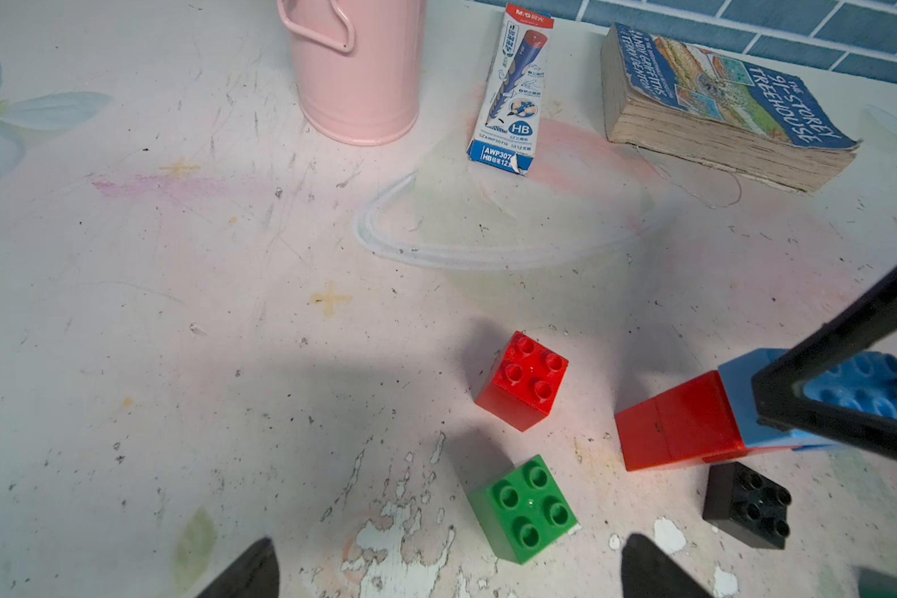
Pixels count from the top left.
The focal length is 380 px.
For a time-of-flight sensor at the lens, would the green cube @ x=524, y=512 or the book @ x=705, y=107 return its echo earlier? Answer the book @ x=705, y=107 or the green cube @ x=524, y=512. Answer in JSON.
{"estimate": "the green cube"}
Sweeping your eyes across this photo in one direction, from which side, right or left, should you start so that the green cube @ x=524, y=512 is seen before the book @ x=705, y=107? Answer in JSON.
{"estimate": "left"}
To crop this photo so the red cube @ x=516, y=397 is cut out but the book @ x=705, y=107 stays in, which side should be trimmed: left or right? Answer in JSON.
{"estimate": "left"}
